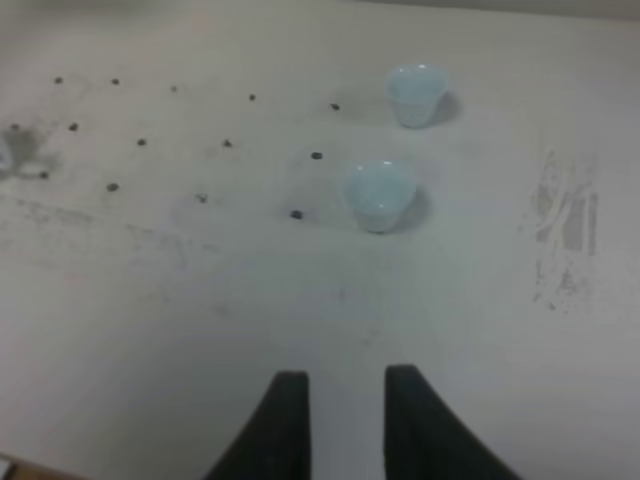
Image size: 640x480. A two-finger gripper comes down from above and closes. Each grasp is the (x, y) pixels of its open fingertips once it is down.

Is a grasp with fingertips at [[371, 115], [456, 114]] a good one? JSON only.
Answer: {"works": true}

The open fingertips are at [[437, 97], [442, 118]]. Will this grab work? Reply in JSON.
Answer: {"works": false, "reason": "too_narrow"}

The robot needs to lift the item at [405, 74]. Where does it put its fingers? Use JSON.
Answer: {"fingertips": [[371, 104], [455, 109]]}

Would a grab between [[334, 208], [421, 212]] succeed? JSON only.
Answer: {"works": true}

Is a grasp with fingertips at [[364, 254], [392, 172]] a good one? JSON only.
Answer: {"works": true}

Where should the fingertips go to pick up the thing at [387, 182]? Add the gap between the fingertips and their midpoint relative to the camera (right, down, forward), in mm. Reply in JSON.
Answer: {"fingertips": [[328, 209], [427, 212]], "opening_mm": 77, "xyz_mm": [45, -9, 390]}

